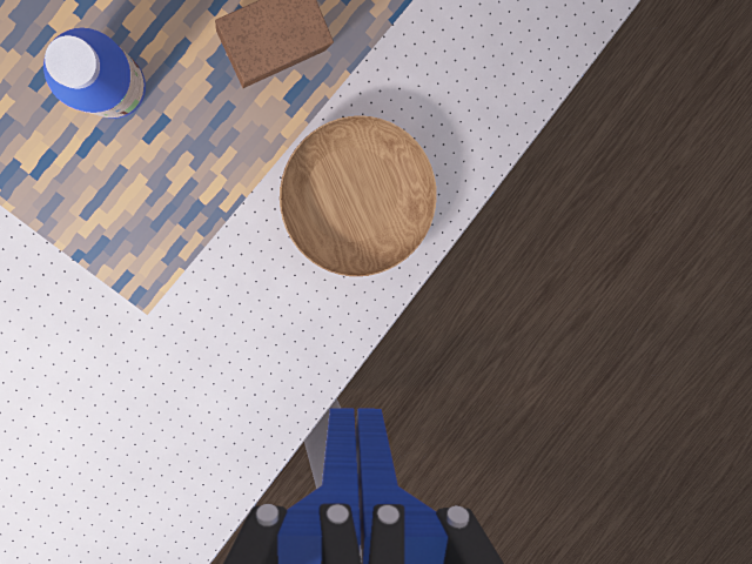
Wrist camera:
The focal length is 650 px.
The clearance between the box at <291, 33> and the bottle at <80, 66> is 2.8 in.
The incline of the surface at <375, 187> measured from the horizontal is 0°.
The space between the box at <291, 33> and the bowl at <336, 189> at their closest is 2.2 in.
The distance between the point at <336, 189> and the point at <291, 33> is 5.6 in.
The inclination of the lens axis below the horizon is 73°.
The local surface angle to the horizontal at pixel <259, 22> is 0°.
